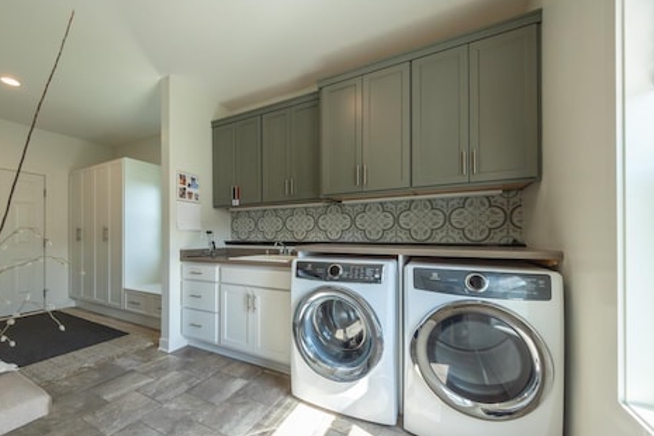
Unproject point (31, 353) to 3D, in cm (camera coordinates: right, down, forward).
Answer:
(-242, 111, 216)

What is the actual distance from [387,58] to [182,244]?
215cm

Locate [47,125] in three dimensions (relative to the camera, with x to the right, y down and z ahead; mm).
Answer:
(-3387, -1096, 3393)

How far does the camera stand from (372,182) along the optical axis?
219 cm

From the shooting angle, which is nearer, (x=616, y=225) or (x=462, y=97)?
(x=616, y=225)

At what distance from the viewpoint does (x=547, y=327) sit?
128 cm

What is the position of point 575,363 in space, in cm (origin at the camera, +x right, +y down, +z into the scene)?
(98, 59, 127)

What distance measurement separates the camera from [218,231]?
299cm

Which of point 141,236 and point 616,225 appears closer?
point 616,225

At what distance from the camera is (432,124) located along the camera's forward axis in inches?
81.0

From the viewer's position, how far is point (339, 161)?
230cm

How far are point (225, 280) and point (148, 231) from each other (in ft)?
5.91

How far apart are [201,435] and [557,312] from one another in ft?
5.51

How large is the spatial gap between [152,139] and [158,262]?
1658 mm

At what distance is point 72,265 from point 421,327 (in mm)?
4325

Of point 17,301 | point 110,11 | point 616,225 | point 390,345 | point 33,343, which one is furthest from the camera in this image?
point 17,301

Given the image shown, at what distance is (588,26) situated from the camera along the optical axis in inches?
50.6

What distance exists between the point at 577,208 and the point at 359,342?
116cm

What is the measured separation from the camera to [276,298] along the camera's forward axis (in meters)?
2.03

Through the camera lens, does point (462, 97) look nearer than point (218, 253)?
Yes

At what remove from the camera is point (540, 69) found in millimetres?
1844

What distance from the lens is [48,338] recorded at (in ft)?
8.12

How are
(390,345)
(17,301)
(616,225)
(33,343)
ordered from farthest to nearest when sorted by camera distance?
(17,301), (33,343), (390,345), (616,225)
